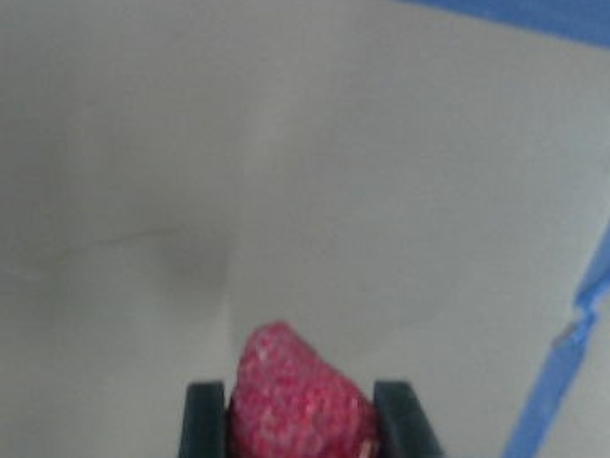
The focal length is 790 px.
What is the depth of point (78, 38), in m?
0.141
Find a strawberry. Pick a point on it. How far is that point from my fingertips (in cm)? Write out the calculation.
Where the fingertips would meet: pixel (301, 441), depth ≈ 15.9 cm
Strawberry: pixel (304, 424), depth ≈ 13.8 cm
Ahead = object depth - fingertip depth = 13.8 - 15.9 = -2.1 cm
Right of the fingertips ≈ -0.1 cm
Down from the fingertips ≈ -0.8 cm
Straight-line distance = sqrt(ahead^2 + right^2 + down^2) = sqrt((-2.1)^2 + (-0.1)^2 + (-0.8)^2) = 2.2 cm
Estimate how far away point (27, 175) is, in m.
0.151
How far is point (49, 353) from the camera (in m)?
0.170
